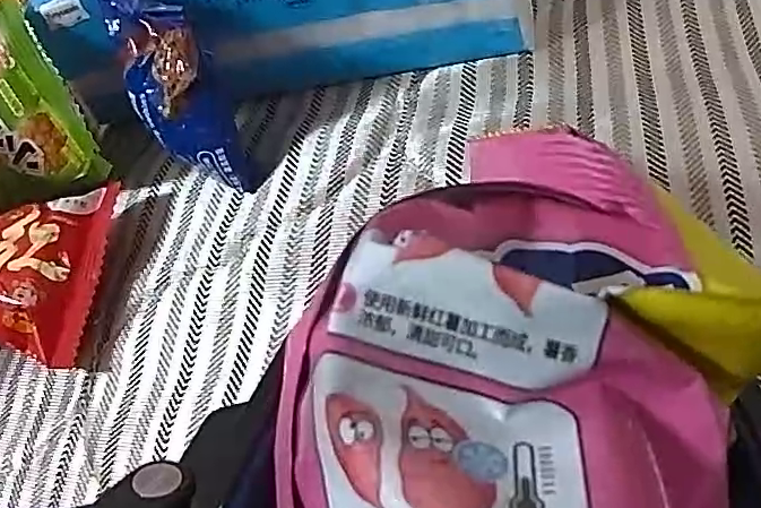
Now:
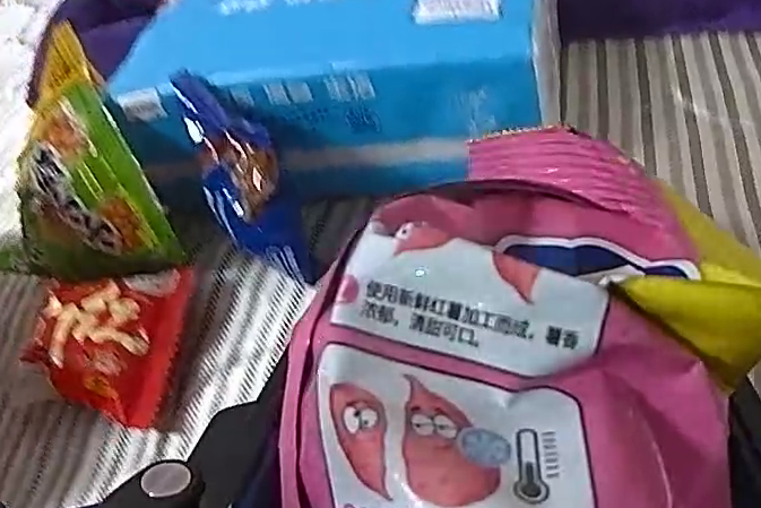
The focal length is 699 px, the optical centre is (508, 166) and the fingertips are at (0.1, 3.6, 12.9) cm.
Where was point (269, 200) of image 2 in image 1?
[189, 88]
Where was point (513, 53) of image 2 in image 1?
out of view
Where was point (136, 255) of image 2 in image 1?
[61, 175]
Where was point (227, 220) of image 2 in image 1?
[154, 123]
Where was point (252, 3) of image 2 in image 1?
out of view
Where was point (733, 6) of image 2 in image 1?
out of view
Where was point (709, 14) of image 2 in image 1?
out of view
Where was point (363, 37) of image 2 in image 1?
out of view
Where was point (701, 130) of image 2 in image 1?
out of view
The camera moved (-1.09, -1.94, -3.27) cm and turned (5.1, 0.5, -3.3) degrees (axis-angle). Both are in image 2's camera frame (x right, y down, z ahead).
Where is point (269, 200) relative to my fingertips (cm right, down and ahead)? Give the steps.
In image 1: (189, 88)
Lens distortion: too large to triangulate
Depth by eye ≈ 20.0 cm
Right of the camera ≈ -7.1 cm
Down from the camera ≈ 1.0 cm
Offset = (right, down, depth) − fingertips = (-7.1, 1.0, 20.0) − (0.1, 3.6, 12.9) = (-7.2, -2.6, 7.1) cm
If I closed now, would that point be between the fingertips? no
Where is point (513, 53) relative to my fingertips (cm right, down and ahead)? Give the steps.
In image 1: out of view, so can't triangulate
Depth by eye ≈ 19.5 cm
Right of the camera = (x − centre x) × depth / focal length = (513 − 508) × 19.5 / 699 = 0.1 cm
Down from the camera = (y − centre y) × depth / focal length = (53 − 166) × 19.5 / 699 = -3.2 cm
Offset = (right, down, depth) − fingertips = (0.1, -3.2, 19.5) − (0.1, 3.6, 12.9) = (0.0, -6.8, 6.6) cm
If I closed now, would that point be between the fingertips? no
